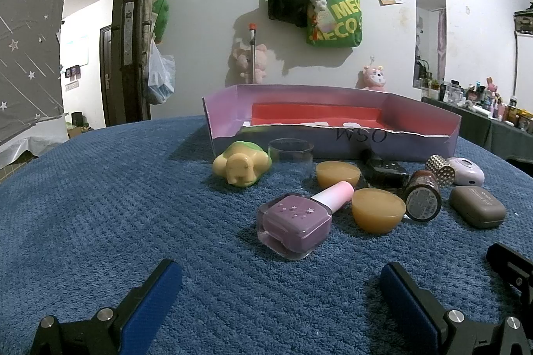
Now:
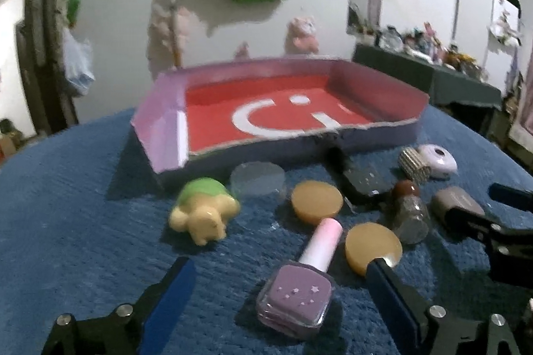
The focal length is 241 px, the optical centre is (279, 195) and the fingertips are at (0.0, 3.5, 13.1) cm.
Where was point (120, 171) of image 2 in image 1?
[184, 146]
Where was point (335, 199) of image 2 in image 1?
[353, 172]
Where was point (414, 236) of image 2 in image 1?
[423, 209]
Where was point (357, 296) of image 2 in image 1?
[355, 242]
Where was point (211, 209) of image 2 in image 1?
[247, 156]
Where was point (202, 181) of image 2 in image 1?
[246, 142]
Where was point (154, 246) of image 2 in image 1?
[194, 185]
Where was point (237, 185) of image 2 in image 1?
[273, 150]
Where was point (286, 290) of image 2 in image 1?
[285, 206]
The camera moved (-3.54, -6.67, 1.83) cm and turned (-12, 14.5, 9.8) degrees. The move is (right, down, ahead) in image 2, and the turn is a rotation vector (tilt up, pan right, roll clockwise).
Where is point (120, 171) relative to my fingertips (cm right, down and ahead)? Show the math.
In image 1: (184, 146)
Lens distortion: noticeable, but triangulation still works here
With the camera's turn undone = (184, 146) rotated by (12, -14.5, -9.8) degrees = (80, 105)
Shift in y = 105 − 171 = -66 px
Pixels from centre = 105 − 195 = -90 px
Depth = (focal length × move down − pixels from centre × move ahead) ÷ shift = (241 × (-6.67) − (-90) × 1.83) ÷ (-66) = (-1607.47 − (-164.7)) ÷ (-66) = -1442.77 ÷ (-66) = 21.9 cm
Right of the camera ≈ -17.2 cm
Down from the camera ≈ -2.6 cm
From the fingertips = (right, down, depth) − fingertips = (-17.2, -2.6, 21.9) − (0.0, 3.5, 13.1) = (-17.2, -6.1, 8.8) cm
Would closing now pinch that exact spot? no
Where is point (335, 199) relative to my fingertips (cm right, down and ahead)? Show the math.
In image 1: (353, 172)
Lens distortion: small
With the camera's turn undone = (353, 172) rotated by (12, -14.5, -9.8) degrees = (282, 114)
Shift in y = 114 − 199 = -85 px
Pixels from centre = 114 − 195 = -81 px
Depth = (focal length × move down − pixels from centre × move ahead) ÷ shift = (241 × (-6.67) − (-81) × 1.83) ÷ (-85) = (-1607.47 − (-148.23)) ÷ (-85) = -1459.24 ÷ (-85) = 17.2 cm
Right of the camera = (x − centre x) × depth ÷ focal length = (335 − 279) × 17.2 ÷ 241 = 4.0 cm
Down from the camera = (y − centre y) × depth ÷ focal length = (199 − 195) × 17.2 ÷ 241 = 0.3 cm
From the fingertips = (right, down, depth) − fingertips = (4.0, 0.3, 17.2) − (0.0, 3.5, 13.1) = (4.0, -3.2, 4.1) cm
Would closing now pinch that exact spot? no
